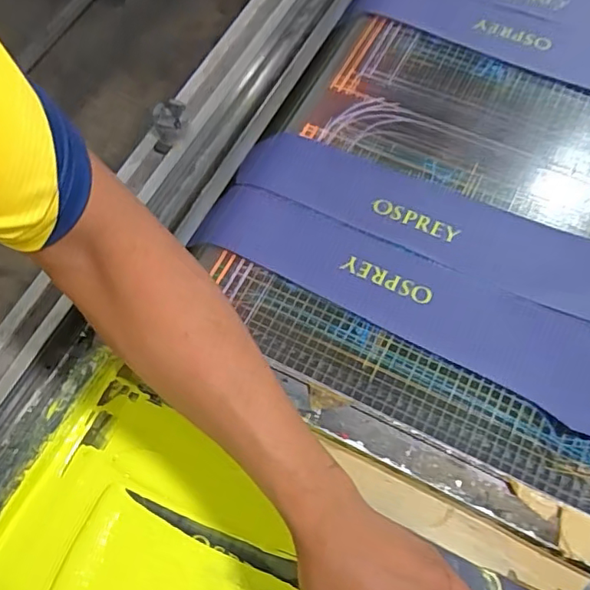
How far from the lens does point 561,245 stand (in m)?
0.617

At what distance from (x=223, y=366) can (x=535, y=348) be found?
35.4cm

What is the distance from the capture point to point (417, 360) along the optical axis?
53.4 cm

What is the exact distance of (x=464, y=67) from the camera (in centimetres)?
74.2

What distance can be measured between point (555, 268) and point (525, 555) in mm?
286

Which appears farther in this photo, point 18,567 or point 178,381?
point 18,567

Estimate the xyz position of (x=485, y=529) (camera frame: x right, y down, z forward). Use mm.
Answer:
(156, 200, 459)

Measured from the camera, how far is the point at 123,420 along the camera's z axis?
0.480m

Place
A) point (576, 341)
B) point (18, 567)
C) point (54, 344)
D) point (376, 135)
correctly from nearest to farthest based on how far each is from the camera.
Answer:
point (18, 567)
point (54, 344)
point (576, 341)
point (376, 135)

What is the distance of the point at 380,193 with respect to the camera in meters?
0.633

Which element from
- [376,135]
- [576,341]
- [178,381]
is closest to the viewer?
[178,381]

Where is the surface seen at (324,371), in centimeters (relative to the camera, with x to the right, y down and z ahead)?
(2.4, 7.6, 52.2)

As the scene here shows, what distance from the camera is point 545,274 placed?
593 mm

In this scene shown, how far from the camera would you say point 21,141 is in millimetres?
238

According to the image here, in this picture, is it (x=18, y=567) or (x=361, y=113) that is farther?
(x=361, y=113)

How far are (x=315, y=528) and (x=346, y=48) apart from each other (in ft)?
2.105

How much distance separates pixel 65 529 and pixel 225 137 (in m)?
0.469

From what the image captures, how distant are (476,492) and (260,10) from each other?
2.113 feet

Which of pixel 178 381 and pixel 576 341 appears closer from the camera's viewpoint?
pixel 178 381

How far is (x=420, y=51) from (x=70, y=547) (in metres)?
0.695

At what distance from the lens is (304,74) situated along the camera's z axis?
29.06 inches

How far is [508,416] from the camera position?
51.3cm

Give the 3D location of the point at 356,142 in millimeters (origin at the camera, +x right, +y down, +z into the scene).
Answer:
(63, -168, 670)
